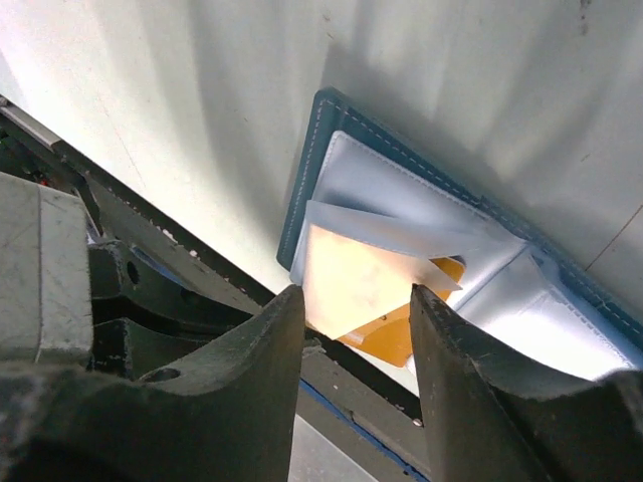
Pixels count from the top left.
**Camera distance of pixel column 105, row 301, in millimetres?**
131 millimetres

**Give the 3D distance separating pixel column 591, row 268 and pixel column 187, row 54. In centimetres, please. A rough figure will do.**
17 centimetres

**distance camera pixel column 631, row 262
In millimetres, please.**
102 millimetres

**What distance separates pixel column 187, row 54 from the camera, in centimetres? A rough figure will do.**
18 centimetres

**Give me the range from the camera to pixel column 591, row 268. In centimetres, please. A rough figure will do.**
11 centimetres

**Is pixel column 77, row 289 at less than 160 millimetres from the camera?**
Yes

